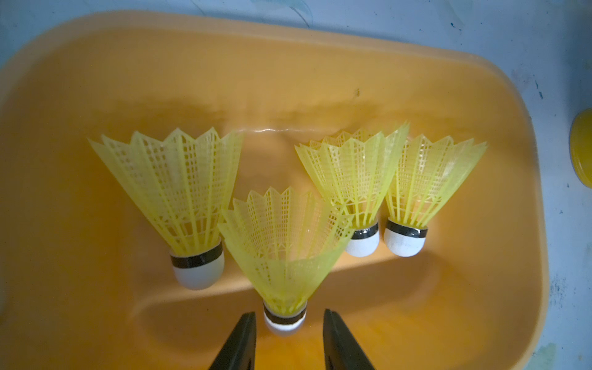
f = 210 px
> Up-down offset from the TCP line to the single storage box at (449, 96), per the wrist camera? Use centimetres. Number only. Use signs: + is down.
-8.3
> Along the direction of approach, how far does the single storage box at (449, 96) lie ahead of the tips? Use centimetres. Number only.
6.2
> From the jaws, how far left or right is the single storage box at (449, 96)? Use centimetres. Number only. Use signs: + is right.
+8.8
